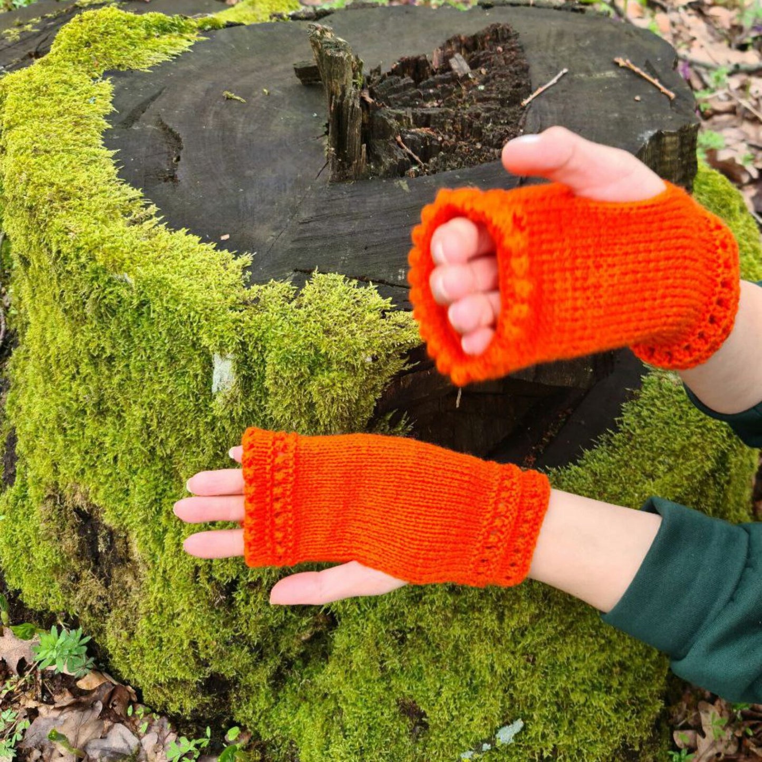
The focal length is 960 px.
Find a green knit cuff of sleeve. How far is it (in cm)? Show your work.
Location: (681, 578)
Edge pixels: (645, 640), (714, 519)
Apparent span = √((714 − 645)² + (640 − 519)²) = 139 px
Real span ≈ 8.7 cm
Depth = focal length × real span / apparent span = 960 × 8.7 / 139 = 60.1 cm
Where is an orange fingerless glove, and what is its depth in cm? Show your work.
Location: (585, 279)
Edge pixels: (409, 279), (738, 277)
Apparent span = √((738 − 409)² + (279 − 277)²) = 329 px
Real span ≈ 18.1 cm
Depth = focal length × real span / apparent span = 960 × 18.1 / 329 = 52.8 cm
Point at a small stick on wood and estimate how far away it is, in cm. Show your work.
Location: (644, 75)
Edge pixels: (615, 58), (674, 96)
Apparent span = √((674 − 615)² + (96 − 58)²) = 70 px
Real span ≈ 5.4 cm
Depth = focal length × real span / apparent span = 960 × 5.4 / 70 = 74.1 cm
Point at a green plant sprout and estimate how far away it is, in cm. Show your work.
Location: (63, 652)
Edge pixels: (34, 645), (94, 662)
Apparent span = √((94 − 34)² + (662 − 645)²) = 62 px
Real span ≈ 4.7 cm
Depth = focal length × real span / apparent span = 960 × 4.7 / 62 = 72.8 cm
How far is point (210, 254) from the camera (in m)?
0.623
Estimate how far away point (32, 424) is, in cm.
75.4
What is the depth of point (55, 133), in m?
0.689
